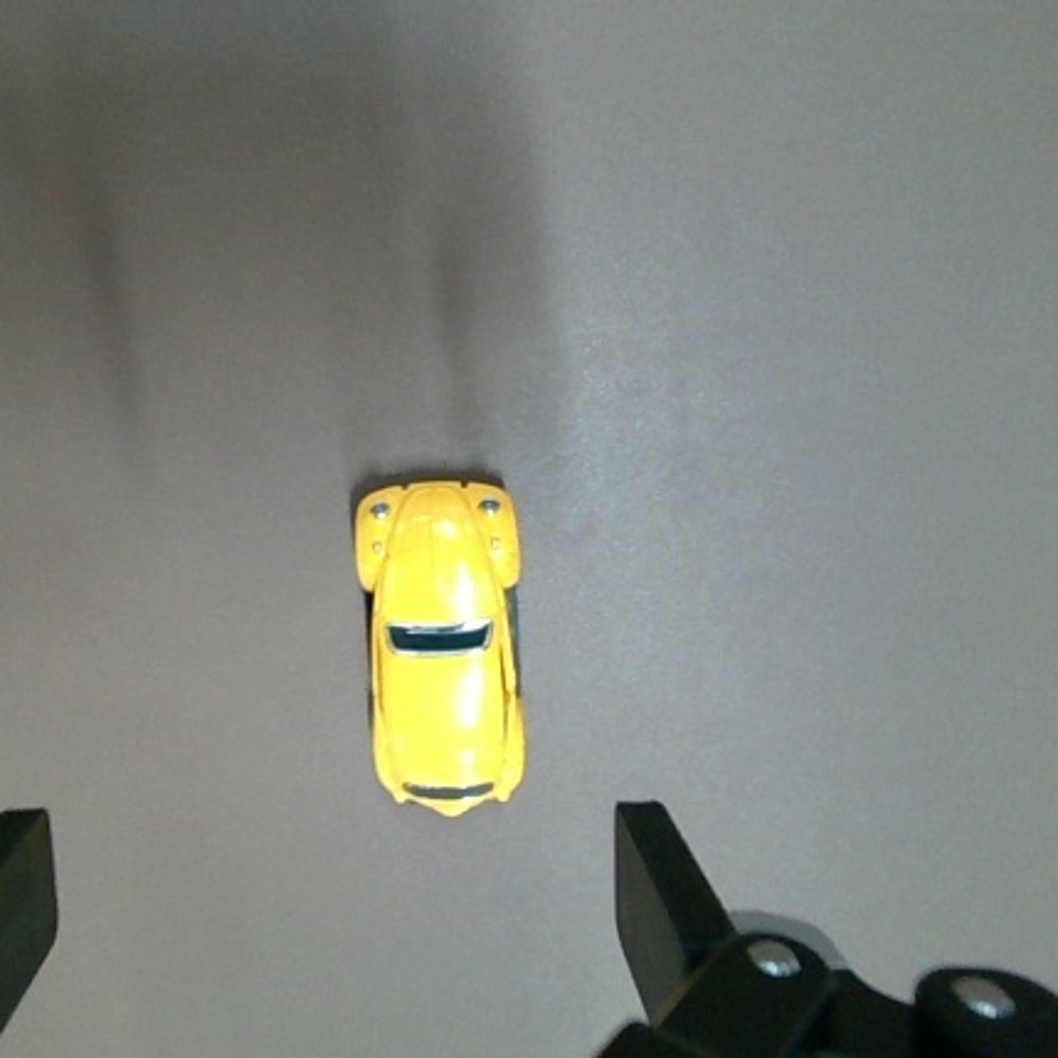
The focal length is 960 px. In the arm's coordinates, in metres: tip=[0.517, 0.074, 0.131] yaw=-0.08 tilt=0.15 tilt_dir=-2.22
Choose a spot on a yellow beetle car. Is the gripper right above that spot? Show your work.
Yellow beetle car: pixel (435, 541)
Spot straight below the gripper: (382, 617)
Error right in the picture ~ 0.015 m
Error up in the picture ~ 0.019 m
Picture right, in the arm's axes = (cos(yaw), sin(yaw)) = (cos(-0.08), sin(-0.08)) = (0.997, -0.080)
Picture up, in the arm's axes = (-sin(yaw), cos(yaw)) = (0.080, 0.997)
Move = error right * picture right + error up * picture up = 0.015 * (0.997, -0.080) + 0.019 * (0.080, 0.997) = (0.016, 0.018) m
Goal = tip + move = (0.517, 0.074) + (0.016, 0.018) = (0.533, 0.092) m
Length of the move = sqrt(0.016**2 + 0.018**2) = 0.024 m
Lined up (within 0.02 m)? 0.024 >= 0.02, so no
